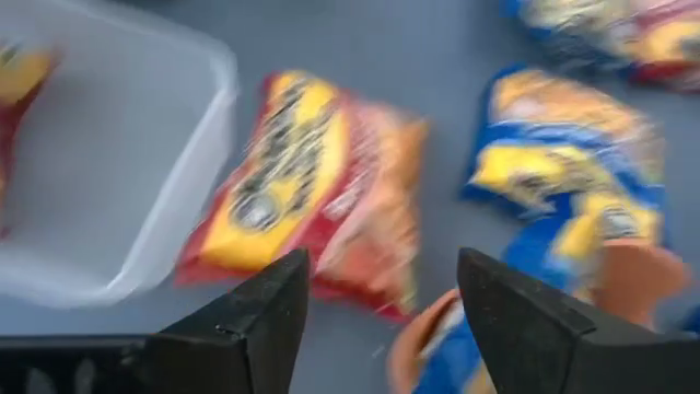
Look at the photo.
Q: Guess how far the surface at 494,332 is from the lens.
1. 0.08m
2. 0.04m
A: 1
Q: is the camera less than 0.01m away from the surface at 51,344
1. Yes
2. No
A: 2
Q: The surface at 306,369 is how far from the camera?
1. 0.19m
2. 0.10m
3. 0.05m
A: 1
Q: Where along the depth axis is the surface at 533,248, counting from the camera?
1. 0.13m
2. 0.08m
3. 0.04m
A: 1
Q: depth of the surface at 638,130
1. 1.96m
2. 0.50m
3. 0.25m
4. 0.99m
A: 3
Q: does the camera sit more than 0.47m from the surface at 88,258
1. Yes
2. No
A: 2
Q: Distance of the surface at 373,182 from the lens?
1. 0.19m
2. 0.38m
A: 1
